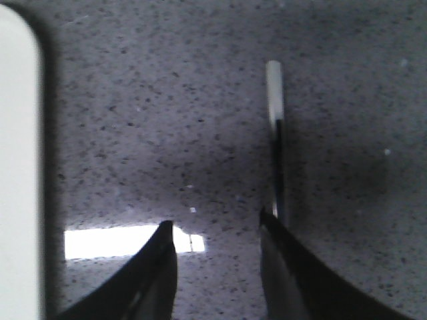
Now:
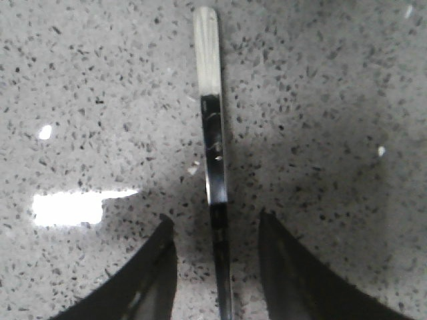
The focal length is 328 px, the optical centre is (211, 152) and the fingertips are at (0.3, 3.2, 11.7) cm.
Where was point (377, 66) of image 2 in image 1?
[384, 96]
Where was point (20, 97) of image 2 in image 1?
[148, 118]
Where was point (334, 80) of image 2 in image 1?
[356, 105]
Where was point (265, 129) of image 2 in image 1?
[310, 137]
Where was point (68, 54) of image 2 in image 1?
[182, 90]
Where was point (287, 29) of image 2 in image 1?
[325, 73]
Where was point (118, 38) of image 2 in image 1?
[215, 79]
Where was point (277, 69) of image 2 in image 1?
[319, 98]
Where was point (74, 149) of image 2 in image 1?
[181, 152]
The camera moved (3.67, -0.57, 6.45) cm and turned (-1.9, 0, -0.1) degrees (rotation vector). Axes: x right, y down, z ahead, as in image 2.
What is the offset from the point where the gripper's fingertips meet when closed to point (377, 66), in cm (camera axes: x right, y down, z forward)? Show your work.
Same point in image 1: (384, 96)
Lens distortion: small
With the camera's turn undone = (384, 96) rotated by (1.9, 0, 0.1) degrees = (385, 85)
Parallax in y = 85 − 66 = 19 px
Pixels from centre = 85 − 152 = -67 px
Depth = (focal length × move down − pixels from centre × move ahead) ÷ parallax = (328 × (-0.57) − (-67) × 6.45) ÷ 19 = (-186.96 − (-432.15)) ÷ 19 = 245.19 ÷ 19 = 12.9 cm
Right of the camera = (x − centre x) × depth ÷ focal length = (377 − 211) × 12.9 ÷ 328 = 6.5 cm
Down from the camera = (y − centre y) × depth ÷ focal length = (66 − 152) × 12.9 ÷ 328 = -3.4 cm
Offset = (right, down, depth) − fingertips = (6.5, -3.4, 12.9) − (0.3, 3.2, 11.7) = (6.2, -6.6, 1.2) cm
Between the fingers? no
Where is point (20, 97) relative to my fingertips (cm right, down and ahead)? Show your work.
Same point in image 1: (148, 118)
Lens distortion: small
With the camera's turn undone = (148, 118) rotated by (1.9, 0, 0.1) degrees = (148, 107)
Parallax in x = 148 − 20 = 128 px
Pixels from centre = 148 − 211 = -63 px
Depth = (focal length × move right − pixels from centre × move ahead) ÷ parallax = (328 × 3.67 − (-63) × 6.45) ÷ 128 = (1203.76 − (-406.35)) ÷ 128 = 1610.11 ÷ 128 = 12.6 cm
Right of the camera = (x − centre x) × depth ÷ focal length = (20 − 211) × 12.6 ÷ 328 = -7.3 cm
Down from the camera = (y − centre y) × depth ÷ focal length = (97 − 152) × 12.6 ÷ 328 = -2.1 cm
Offset = (right, down, depth) − fingertips = (-7.3, -2.1, 12.6) − (0.3, 3.2, 11.7) = (-7.6, -5.3, 0.9) cm
Between the fingers? no
